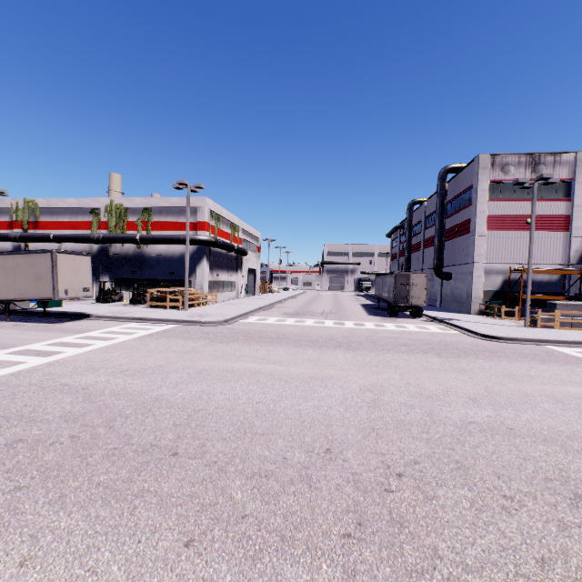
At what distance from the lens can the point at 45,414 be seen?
6090 mm

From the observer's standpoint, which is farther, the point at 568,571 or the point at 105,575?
the point at 568,571

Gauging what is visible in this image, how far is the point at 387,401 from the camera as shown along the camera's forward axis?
7.32 m

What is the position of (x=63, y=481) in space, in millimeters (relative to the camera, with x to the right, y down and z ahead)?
(-3241, 2711, 4141)

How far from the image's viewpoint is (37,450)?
484 centimetres

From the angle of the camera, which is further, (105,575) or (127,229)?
(127,229)

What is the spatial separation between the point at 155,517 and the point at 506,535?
4.23 metres

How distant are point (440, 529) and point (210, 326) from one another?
1557cm

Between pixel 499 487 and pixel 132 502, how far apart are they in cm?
518

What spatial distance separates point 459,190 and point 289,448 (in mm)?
34709

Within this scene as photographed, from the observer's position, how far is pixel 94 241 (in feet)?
99.2

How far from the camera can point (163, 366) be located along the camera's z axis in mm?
9523

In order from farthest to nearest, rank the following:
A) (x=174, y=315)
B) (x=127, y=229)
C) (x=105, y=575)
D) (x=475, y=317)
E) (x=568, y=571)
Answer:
1. (x=127, y=229)
2. (x=475, y=317)
3. (x=174, y=315)
4. (x=568, y=571)
5. (x=105, y=575)

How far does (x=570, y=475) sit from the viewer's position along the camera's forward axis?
464cm

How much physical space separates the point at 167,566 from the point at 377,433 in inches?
160

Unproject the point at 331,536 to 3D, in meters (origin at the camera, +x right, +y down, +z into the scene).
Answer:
(0.47, 2.86, 3.38)

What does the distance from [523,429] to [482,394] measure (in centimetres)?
197

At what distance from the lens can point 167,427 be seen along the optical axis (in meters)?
5.70

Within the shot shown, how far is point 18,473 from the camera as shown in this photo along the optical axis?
169 inches

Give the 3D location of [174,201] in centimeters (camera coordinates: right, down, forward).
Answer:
(-1211, -928, 3016)

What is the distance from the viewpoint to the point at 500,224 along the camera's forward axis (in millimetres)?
27062

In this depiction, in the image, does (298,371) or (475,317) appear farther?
(475,317)

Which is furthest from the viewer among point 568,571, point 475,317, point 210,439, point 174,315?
point 475,317
